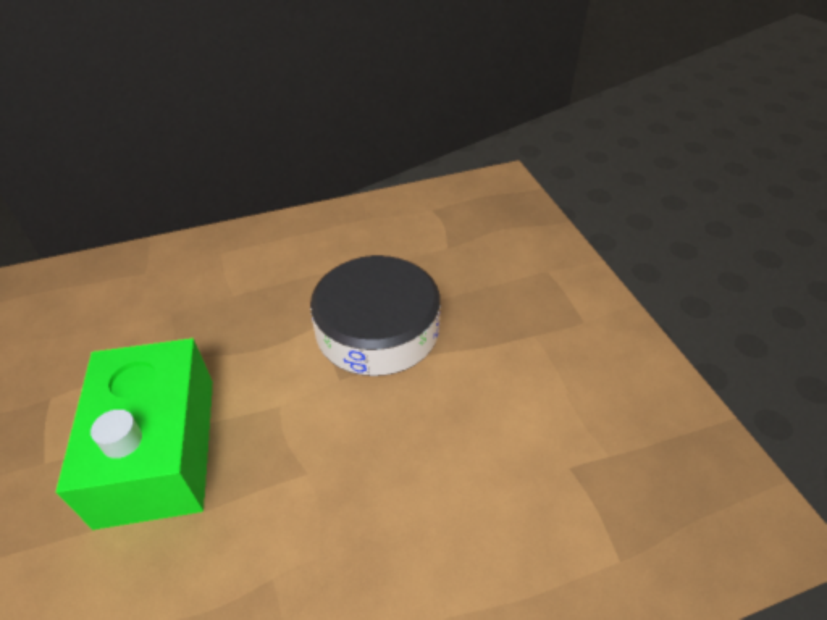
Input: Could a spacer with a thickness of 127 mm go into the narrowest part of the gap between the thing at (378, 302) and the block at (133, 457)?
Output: No
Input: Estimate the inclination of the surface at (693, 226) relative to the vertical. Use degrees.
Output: 90
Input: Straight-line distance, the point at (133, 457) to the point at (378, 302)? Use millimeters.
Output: 164
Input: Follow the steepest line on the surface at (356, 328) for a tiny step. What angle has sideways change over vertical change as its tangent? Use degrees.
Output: 89
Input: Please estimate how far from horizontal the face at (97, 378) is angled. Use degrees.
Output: 0
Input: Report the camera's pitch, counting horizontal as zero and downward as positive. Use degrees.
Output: 47
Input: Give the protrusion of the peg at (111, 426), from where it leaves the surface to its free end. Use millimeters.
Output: 14
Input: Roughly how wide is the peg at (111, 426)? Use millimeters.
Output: 19
